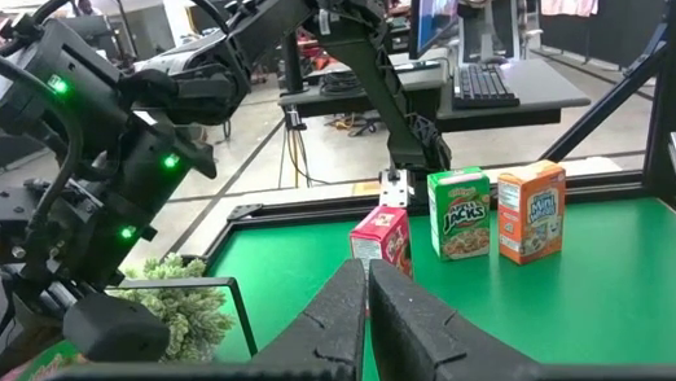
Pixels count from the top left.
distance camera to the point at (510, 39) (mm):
3504
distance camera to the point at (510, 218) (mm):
551
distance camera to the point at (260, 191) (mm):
3171
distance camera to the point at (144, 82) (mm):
278
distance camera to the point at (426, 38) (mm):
1020
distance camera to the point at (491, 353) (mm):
61
